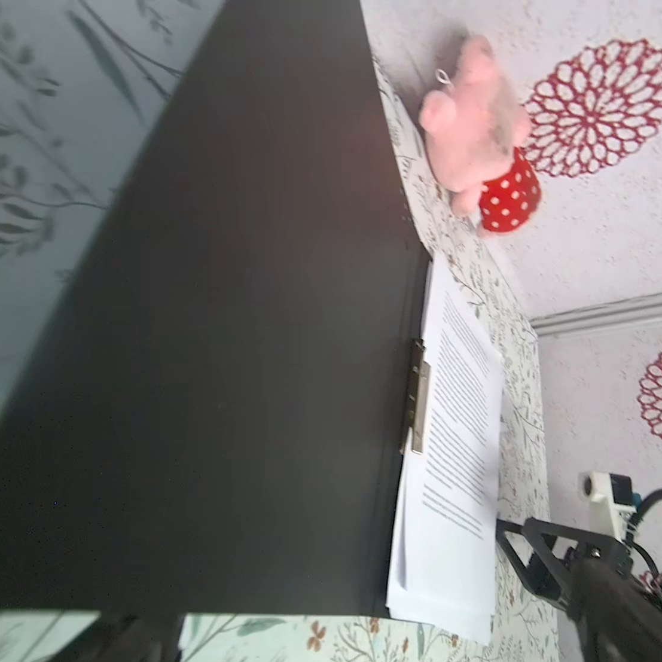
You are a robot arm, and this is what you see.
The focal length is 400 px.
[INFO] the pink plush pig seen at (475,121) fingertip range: 42 centimetres
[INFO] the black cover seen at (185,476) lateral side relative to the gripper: left
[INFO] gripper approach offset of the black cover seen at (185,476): 7 centimetres
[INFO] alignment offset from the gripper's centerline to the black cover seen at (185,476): left by 8 centimetres, then down by 3 centimetres
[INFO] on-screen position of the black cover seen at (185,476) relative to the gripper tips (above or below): above
